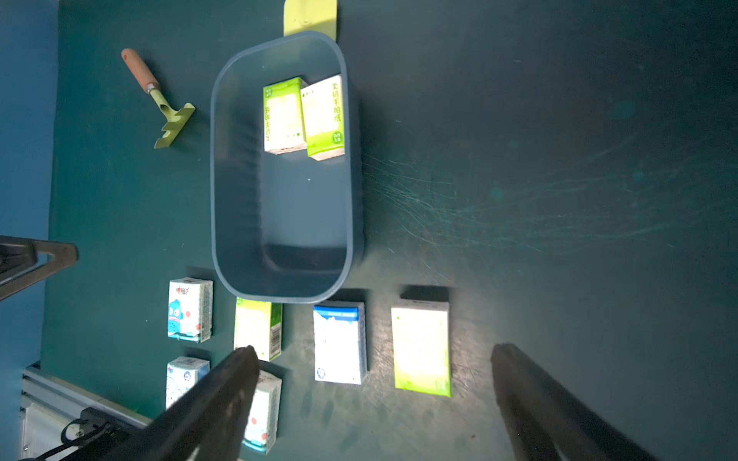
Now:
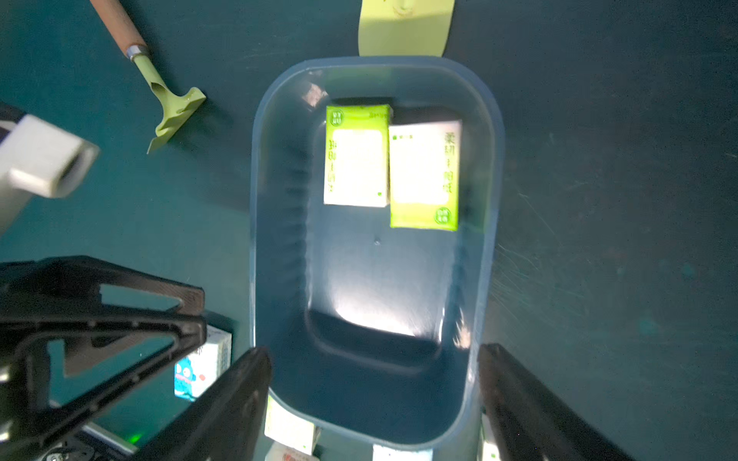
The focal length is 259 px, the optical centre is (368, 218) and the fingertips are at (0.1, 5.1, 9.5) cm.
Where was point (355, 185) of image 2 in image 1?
[283, 133]
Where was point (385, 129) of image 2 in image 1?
[298, 92]
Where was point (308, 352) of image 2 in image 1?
[263, 269]
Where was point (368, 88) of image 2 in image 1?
[285, 69]
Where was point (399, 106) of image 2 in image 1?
[310, 80]
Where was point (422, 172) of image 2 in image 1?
[321, 112]
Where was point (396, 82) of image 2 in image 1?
[300, 60]
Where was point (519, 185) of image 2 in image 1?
[395, 115]
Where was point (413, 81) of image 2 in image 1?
[308, 55]
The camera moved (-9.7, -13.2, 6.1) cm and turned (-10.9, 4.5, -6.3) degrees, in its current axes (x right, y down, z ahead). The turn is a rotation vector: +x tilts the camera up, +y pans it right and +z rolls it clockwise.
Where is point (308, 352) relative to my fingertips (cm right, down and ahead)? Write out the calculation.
Match in image 1: (263, 269)
Lens distortion: small
Without the rotation = (263, 269) rotated by (10.9, -4.5, 6.3) degrees = (238, 207)
Parallax in y = 207 - 352 = -145 px
Pixels from centre = 207 - 218 = -11 px
Depth = (focal length * move down - pixels from centre * move ahead) / parallax = (259 * (-13.2) - (-11) * 6.1) / (-145) = (-3418.8 - (-67.1)) / (-145) = -3351.7 / (-145) = 23.1 cm
Right of the camera ≈ -5.4 cm
Down from the camera ≈ 11.2 cm
From the fingertips = (right, down, depth) - fingertips = (-5.4, 11.2, 23.1) - (0.1, 5.1, 9.5) = (-5.5, 6.1, 13.6) cm
Would closing now pinch that exact spot? no
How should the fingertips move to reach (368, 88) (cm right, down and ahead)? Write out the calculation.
Match in image 1: (285, 69)
Lens distortion: small, but non-square pixels can throw off triangulation
Estimated depth ≈ 19.4 cm
Right of the camera ≈ 0.0 cm
Down from the camera ≈ -9.1 cm
From the fingertips = (right, down, depth) - fingertips = (0.0, -9.1, 19.4) - (0.1, 5.1, 9.5) = (-0.1, -14.2, 9.9) cm
Would closing now pinch that exact spot? no
